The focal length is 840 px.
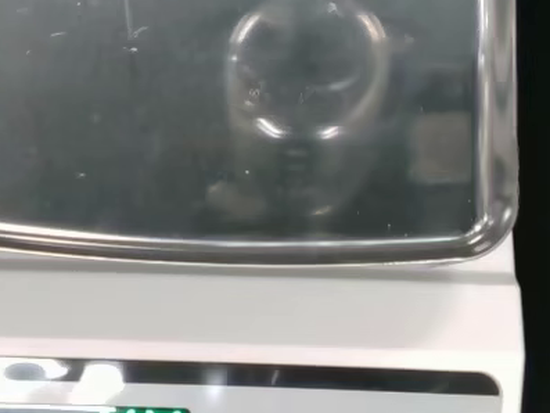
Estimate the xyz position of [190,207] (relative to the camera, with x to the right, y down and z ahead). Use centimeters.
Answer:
(-2.0, 0.0, 20.4)

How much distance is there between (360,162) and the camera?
20.8 centimetres

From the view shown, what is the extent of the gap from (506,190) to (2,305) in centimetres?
12.8

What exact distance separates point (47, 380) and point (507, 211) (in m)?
0.12

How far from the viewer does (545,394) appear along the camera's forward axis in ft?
0.86

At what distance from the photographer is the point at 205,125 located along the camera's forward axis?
211 mm

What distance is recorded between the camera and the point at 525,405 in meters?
0.26

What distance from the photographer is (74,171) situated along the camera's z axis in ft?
0.68

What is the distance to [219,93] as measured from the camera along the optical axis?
21.3cm

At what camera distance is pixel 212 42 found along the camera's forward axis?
217 millimetres

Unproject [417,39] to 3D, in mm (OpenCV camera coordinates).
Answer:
(36, -43, 218)

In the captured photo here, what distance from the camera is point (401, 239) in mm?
201

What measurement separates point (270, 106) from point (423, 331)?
6.8cm

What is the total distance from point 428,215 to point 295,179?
3.3 centimetres

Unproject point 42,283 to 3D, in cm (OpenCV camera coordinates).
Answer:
(-6.0, 2.0, 21.6)

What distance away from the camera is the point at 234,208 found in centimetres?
20.4

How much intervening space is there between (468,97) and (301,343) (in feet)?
0.24
